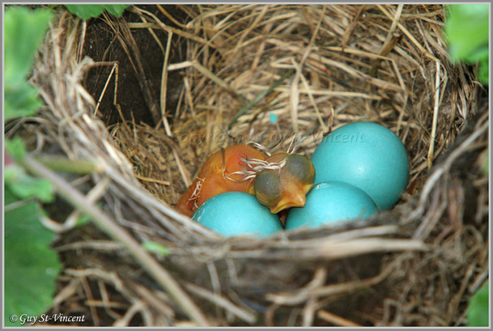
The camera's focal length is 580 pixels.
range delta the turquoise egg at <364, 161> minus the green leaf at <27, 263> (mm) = 36
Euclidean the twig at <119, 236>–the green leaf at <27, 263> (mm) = 28
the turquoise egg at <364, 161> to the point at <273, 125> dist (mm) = 52
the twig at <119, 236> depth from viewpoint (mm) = 120
